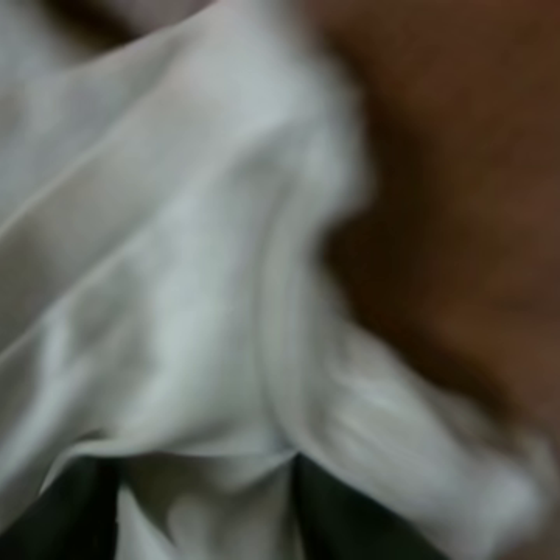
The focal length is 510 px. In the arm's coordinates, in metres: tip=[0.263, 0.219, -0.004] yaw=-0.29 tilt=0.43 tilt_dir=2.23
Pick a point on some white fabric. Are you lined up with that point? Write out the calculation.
White fabric: pixel (66, 305)
Going straight down, the gripper lands at: (219, 462)
Error right in the image ≈ -0.034 m
Error up in the image ≈ 0.026 m
Image right, in the arm's axes = (cos(yaw), sin(yaw)) = (cos(-0.29), sin(-0.29)) = (0.958, -0.286)
Image up, in the arm's axes = (-sin(yaw), cos(yaw)) = (0.286, 0.958)
Move = error right · image right + error up · image up = -0.034 · (0.958, -0.286) + 0.026 · (0.286, 0.958) = (-0.025, 0.035) m
Goal = tip + move = (0.263, 0.219) + (-0.025, 0.035) = (0.238, 0.254) m
Length of the move = √((-0.025)² + 0.035²) = 0.043 m
Lined up (within 0.02 m)? 0.043 ≥ 0.02, so no
